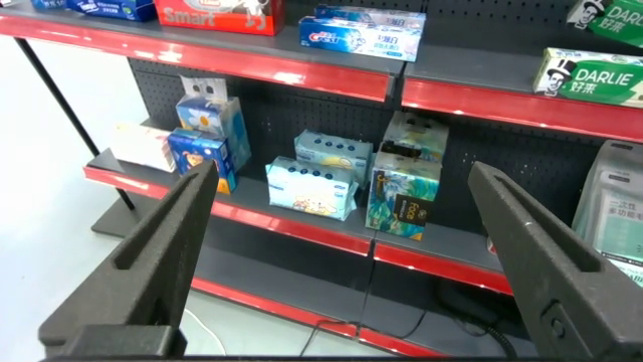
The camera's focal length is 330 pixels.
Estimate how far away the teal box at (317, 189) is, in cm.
78.1
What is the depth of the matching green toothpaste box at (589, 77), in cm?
40.6
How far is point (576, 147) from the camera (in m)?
0.740
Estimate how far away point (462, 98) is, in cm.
47.0
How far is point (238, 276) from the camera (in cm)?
109.4
